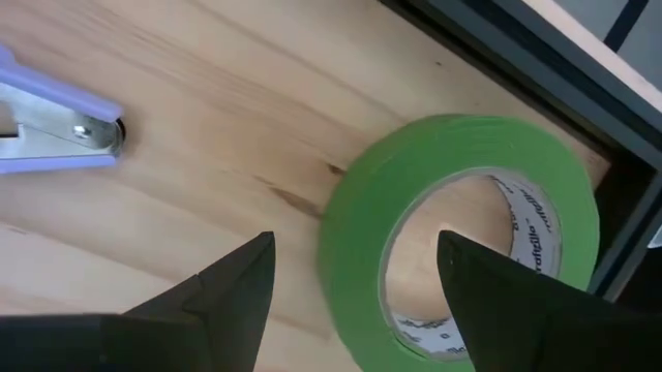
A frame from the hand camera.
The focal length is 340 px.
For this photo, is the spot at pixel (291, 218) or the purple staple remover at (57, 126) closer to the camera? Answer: purple staple remover at (57, 126)
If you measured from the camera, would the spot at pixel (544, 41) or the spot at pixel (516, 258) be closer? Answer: spot at pixel (544, 41)
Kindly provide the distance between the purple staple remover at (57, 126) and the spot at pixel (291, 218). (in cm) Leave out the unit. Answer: 8.4
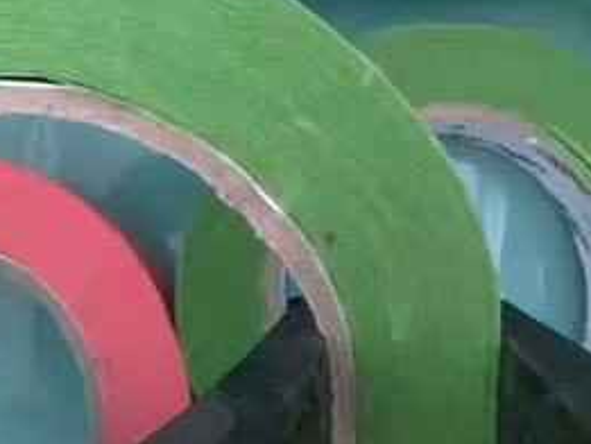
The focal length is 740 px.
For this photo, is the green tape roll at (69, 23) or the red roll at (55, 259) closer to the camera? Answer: green tape roll
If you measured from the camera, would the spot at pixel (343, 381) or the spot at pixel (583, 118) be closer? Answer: spot at pixel (343, 381)
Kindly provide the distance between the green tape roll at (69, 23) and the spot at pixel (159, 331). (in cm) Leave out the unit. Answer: 8.3
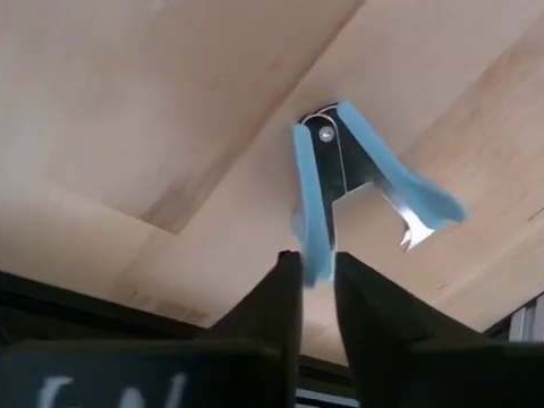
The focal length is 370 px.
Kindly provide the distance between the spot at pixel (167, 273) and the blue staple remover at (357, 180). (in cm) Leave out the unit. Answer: 7.2
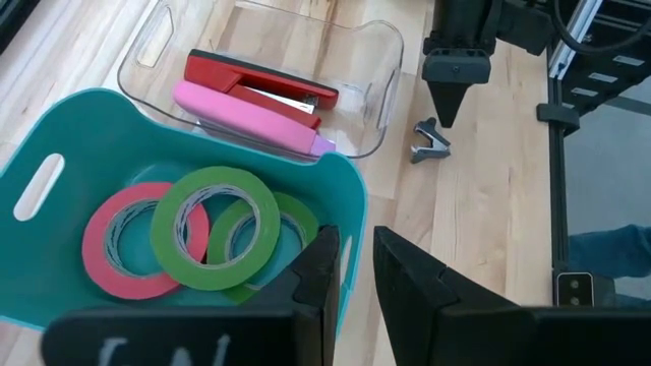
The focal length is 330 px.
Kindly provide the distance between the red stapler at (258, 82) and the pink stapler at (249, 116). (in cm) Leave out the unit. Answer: 7.1
